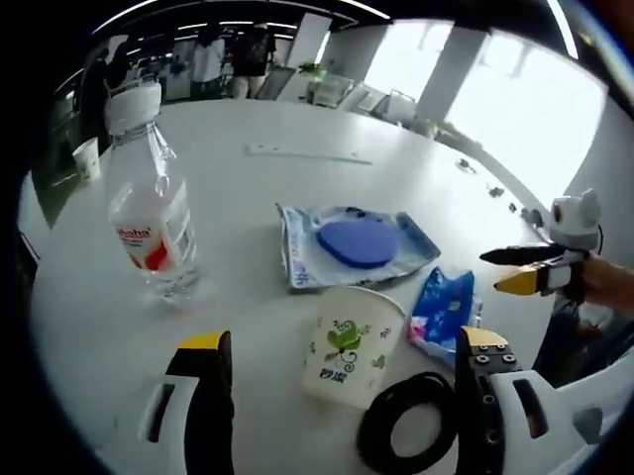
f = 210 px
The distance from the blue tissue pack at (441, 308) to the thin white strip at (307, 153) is 389 millimeters.
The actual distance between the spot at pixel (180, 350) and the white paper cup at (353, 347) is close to 102 millimeters.
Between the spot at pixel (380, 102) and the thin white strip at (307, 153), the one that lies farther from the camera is the spot at pixel (380, 102).
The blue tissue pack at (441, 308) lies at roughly 230 millimeters from the camera.
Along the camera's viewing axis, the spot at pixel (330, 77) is 2356 millimeters out.
